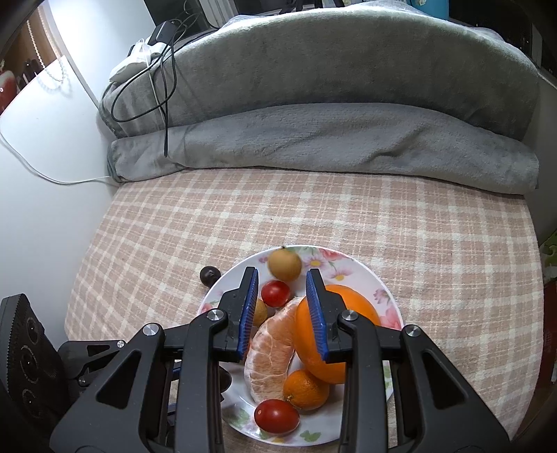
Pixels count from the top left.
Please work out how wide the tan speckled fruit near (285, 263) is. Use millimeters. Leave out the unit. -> 30
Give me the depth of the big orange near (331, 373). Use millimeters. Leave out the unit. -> 107
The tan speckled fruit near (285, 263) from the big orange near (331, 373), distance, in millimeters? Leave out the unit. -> 95
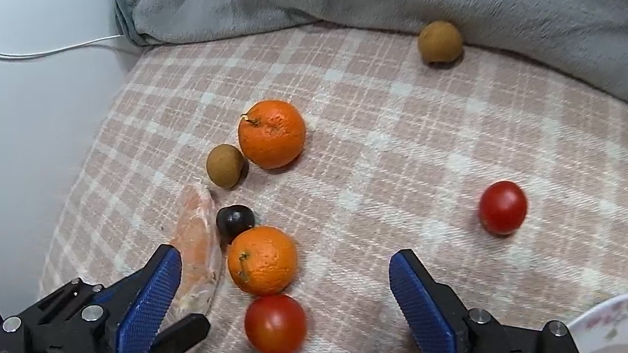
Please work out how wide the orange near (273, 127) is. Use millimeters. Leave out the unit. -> 39
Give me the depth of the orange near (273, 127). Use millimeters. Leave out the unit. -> 172
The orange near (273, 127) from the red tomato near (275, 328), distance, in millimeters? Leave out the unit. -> 106
